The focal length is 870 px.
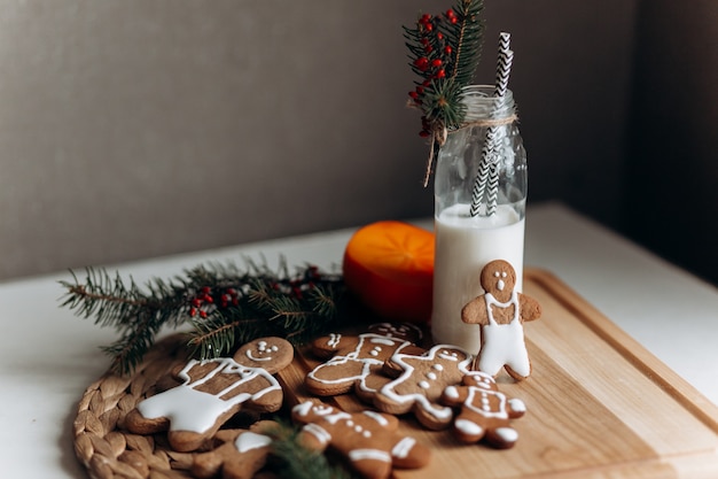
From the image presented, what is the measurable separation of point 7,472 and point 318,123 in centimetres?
76

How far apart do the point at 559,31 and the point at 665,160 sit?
271mm

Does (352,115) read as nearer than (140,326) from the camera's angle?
No

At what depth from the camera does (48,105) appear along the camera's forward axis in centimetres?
129

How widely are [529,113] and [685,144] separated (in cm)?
26

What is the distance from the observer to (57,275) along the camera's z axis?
4.45ft

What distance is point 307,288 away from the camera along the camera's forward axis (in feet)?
3.54

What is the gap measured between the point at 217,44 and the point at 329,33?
18cm

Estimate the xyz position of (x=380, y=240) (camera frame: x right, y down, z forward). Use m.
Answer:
(0.03, 0.00, 1.07)

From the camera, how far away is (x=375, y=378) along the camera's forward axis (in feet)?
2.91

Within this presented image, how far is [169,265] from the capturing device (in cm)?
135

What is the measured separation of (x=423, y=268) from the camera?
1.04 metres

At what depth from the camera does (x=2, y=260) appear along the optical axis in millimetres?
1360

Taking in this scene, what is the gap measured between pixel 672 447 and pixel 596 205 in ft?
2.71

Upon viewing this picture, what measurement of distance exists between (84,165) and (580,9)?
0.83 meters

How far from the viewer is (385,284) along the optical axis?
3.34 feet

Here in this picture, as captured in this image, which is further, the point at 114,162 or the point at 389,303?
the point at 114,162

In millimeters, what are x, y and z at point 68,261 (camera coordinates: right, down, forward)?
(-465, 35, 1392)

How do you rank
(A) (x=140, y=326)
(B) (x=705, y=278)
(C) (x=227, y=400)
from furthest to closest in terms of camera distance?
1. (B) (x=705, y=278)
2. (A) (x=140, y=326)
3. (C) (x=227, y=400)

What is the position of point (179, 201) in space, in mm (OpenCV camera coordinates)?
(-290, -61, 1402)

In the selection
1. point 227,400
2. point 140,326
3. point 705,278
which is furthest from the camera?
point 705,278

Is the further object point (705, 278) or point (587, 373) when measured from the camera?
point (705, 278)

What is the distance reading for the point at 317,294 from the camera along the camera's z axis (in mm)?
1047
